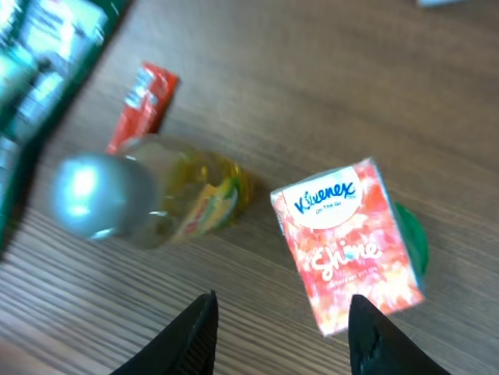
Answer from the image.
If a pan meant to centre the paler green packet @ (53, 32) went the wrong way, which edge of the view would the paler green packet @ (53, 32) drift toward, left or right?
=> left
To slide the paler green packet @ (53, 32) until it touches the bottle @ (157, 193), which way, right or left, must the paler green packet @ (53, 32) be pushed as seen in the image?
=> right
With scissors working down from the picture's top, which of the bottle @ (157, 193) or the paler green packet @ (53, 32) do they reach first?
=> the paler green packet
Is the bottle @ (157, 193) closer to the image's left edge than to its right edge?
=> yes
